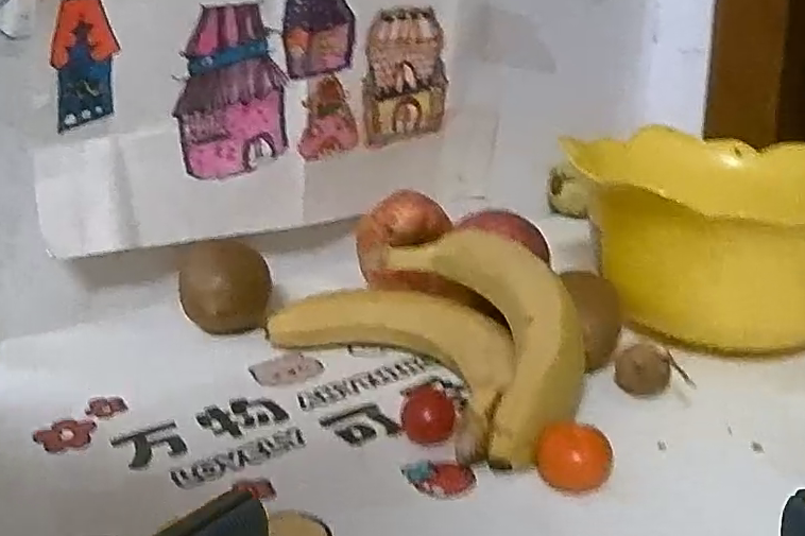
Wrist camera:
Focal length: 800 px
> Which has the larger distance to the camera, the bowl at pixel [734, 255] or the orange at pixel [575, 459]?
The bowl is deeper.
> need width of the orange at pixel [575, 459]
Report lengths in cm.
Roughly 3.2 cm.
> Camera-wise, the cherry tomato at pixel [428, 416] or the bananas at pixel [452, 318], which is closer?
That's the cherry tomato.
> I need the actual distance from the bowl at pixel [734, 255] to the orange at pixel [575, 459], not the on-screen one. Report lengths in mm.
Straight line: 144 mm.
